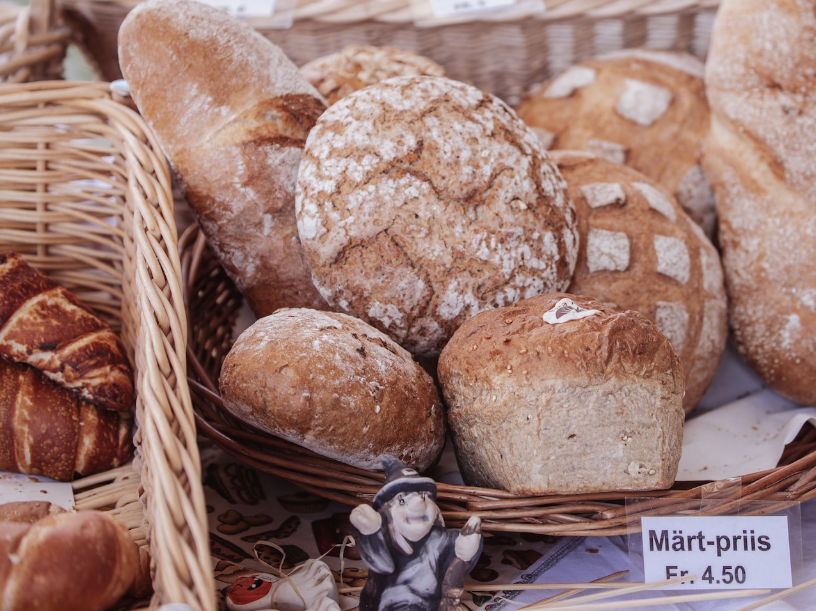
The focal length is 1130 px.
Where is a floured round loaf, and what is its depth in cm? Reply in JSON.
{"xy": [429, 209], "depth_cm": 71.0}
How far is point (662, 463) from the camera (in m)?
0.641
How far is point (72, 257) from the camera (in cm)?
79.9
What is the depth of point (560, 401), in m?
0.626
